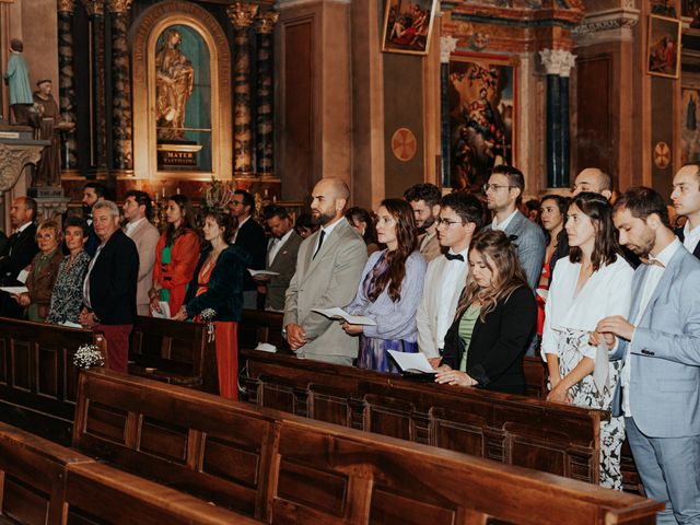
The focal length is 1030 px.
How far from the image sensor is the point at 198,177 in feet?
49.4

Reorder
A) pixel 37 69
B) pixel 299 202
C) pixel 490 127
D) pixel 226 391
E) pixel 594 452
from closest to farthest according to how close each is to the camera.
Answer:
pixel 594 452
pixel 226 391
pixel 37 69
pixel 299 202
pixel 490 127

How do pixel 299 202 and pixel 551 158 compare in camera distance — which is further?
pixel 551 158

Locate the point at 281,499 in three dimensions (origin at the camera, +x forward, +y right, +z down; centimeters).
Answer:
(368, -24, 84)

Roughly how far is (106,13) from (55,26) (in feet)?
5.49

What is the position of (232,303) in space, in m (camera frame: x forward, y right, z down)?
(7.88, -0.90, 0.31)

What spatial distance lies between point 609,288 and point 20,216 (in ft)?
19.4

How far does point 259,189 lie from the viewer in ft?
50.4

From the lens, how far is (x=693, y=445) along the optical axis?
4.35 meters

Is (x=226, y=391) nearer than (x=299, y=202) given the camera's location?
Yes

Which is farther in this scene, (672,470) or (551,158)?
(551,158)

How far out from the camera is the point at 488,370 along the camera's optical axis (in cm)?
488

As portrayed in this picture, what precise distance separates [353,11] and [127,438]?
11.5 metres

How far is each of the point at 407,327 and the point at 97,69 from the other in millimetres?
9489

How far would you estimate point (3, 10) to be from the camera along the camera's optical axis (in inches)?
464

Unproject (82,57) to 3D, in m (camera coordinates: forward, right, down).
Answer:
(14.18, -3.67, -2.81)

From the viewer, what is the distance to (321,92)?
14.9 metres

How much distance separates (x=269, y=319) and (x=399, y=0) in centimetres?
780

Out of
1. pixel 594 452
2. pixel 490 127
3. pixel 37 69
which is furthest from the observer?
pixel 490 127

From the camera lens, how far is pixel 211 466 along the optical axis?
4.02 metres

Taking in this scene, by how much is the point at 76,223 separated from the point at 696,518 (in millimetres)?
5072

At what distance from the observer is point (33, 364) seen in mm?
6984

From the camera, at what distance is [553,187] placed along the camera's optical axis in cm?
1930
